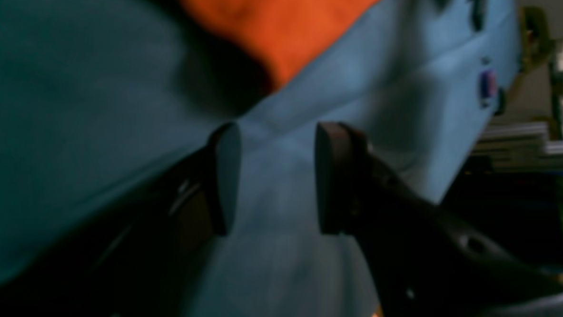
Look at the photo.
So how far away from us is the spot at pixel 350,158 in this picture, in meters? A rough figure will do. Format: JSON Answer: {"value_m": 0.09}
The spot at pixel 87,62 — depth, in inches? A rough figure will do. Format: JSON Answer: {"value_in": 4}
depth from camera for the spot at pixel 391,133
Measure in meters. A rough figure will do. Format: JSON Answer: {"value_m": 0.23}
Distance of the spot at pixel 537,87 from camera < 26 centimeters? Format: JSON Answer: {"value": false}
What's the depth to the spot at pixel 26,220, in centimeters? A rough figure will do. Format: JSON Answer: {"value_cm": 8}
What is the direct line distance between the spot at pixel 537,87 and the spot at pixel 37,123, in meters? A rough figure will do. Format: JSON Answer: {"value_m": 0.84}
